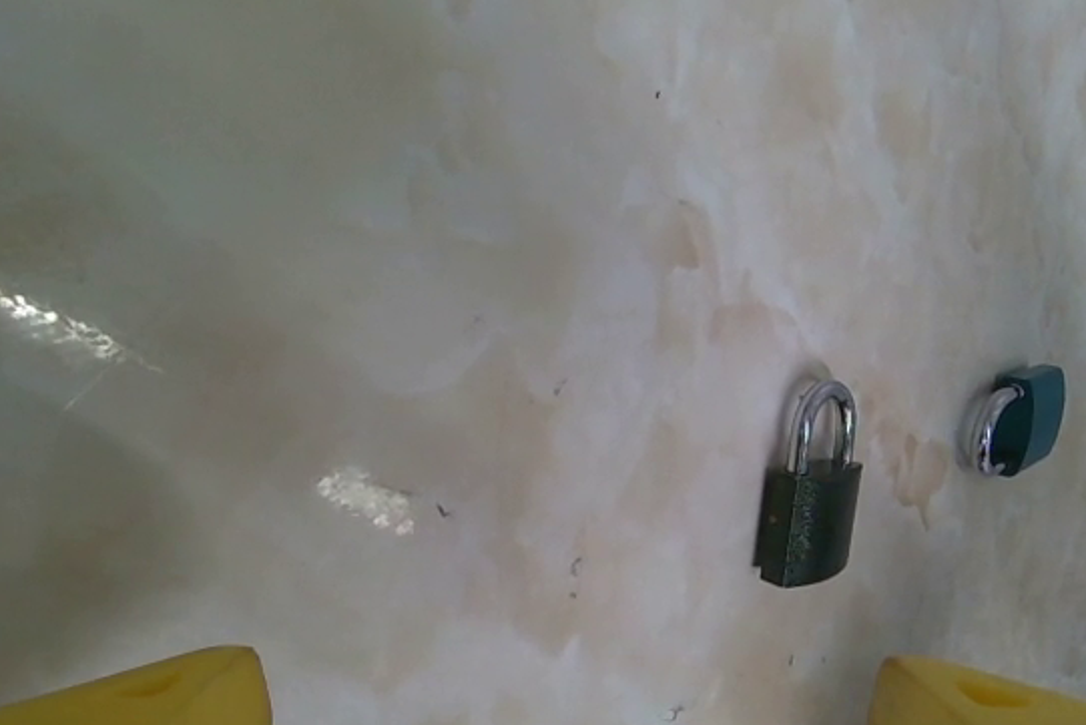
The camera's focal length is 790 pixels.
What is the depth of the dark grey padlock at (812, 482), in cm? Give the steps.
Actual size ≈ 5.1 cm
Edge pixels: (797, 585), (827, 380)
Apparent size = sqrt((827 - 797)^2 + (585 - 380)^2) = 207 px
Distance = focal length * actual size / apparent size = 790 * 5.1 / 207 = 19.5 cm
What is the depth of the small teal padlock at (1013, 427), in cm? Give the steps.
Actual size ≈ 4.0 cm
Edge pixels: (1004, 474), (1025, 368)
Apparent size = sqrt((1025 - 1004)^2 + (474 - 368)^2) = 108 px
Distance = focal length * actual size / apparent size = 790 * 4.0 / 108 = 29.3 cm
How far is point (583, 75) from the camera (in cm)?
13.5
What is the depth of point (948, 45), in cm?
21.8
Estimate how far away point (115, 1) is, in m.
0.088
